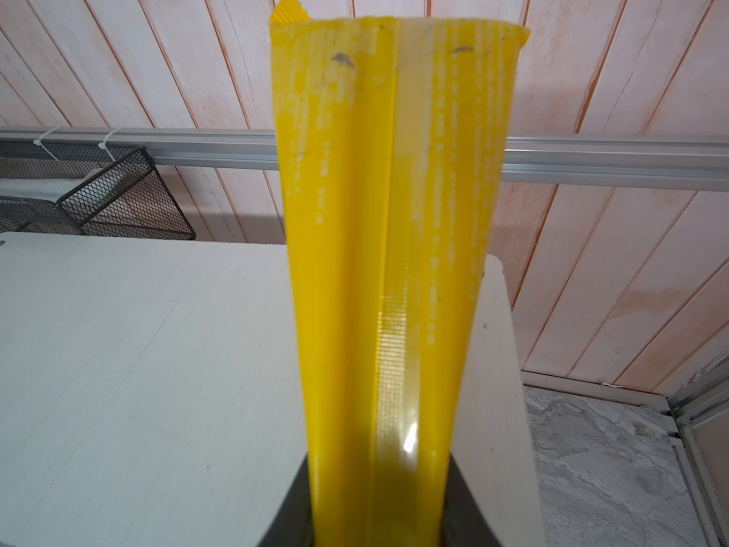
| the surface at (557, 317) distance from the surface at (110, 465) (m) | 0.500 |
| the surface at (633, 256) ↔ the surface at (212, 321) distance (m) | 0.441 |
| the surface at (110, 465) distance to camera (m) | 0.164 |
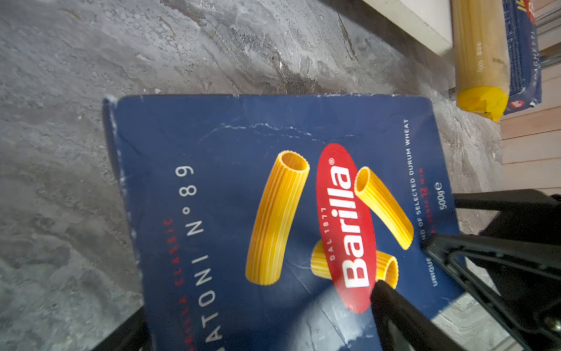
| the surface at (99, 313) distance from the surface at (344, 108) (m) | 0.183 |
| the surface at (504, 211) ↔ the surface at (233, 252) distance (m) | 0.198 |
| the surface at (183, 156) distance to camera (m) | 0.079 |
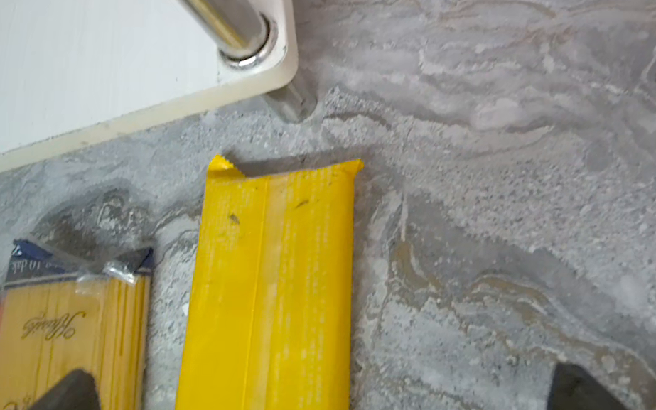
| the surface at (344, 273) distance from the surface at (340, 222) (m) | 0.023 |
| the surface at (336, 253) ↔ the surface at (567, 160) distance (m) | 0.118 |
| the surface at (340, 222) distance to camera (m) | 0.235 |
